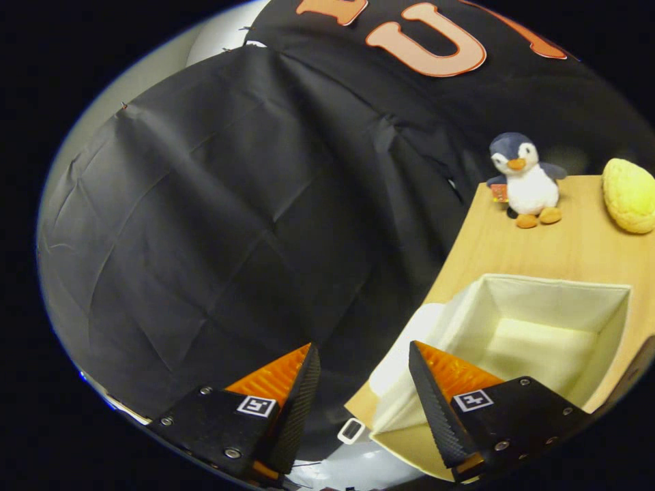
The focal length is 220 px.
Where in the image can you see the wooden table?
[573,245]

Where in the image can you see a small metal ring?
[351,431]

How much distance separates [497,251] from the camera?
0.390 meters

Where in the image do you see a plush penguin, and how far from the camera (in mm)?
[525,179], 293 mm

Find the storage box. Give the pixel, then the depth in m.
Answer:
[532,327], 0.195 m

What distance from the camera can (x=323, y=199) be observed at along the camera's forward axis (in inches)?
28.21

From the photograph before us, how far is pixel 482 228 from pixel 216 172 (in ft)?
2.540

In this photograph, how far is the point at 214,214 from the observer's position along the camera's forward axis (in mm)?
605

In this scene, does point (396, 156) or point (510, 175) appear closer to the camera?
point (510, 175)

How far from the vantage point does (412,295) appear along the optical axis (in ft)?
2.907

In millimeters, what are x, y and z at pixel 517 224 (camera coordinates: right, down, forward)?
(416, -60, 364)

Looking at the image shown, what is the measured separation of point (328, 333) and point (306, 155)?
27.23 inches

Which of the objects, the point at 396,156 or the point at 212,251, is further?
the point at 396,156

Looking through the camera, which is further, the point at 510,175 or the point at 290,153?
the point at 290,153

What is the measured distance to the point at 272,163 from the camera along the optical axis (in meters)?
0.660

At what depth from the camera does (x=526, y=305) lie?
0.616 feet

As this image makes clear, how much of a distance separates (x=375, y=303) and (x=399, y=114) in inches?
32.56

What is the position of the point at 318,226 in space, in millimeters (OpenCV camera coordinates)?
(-30, -71, 713)

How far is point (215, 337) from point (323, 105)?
0.973m

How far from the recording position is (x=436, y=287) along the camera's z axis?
507 millimetres

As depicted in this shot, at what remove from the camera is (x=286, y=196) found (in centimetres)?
67.7
